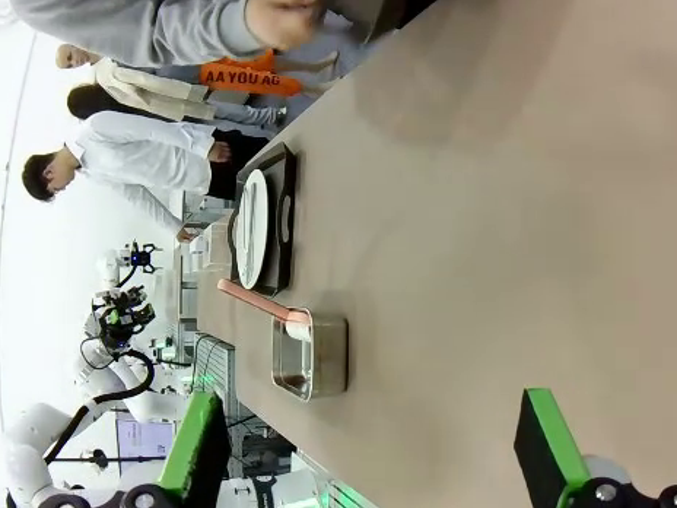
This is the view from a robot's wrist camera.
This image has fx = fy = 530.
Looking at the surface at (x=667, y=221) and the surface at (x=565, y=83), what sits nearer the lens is the surface at (x=667, y=221).
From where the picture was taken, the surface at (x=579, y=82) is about 36.3 centimetres away.
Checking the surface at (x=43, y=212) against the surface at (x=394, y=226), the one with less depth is the surface at (x=394, y=226).
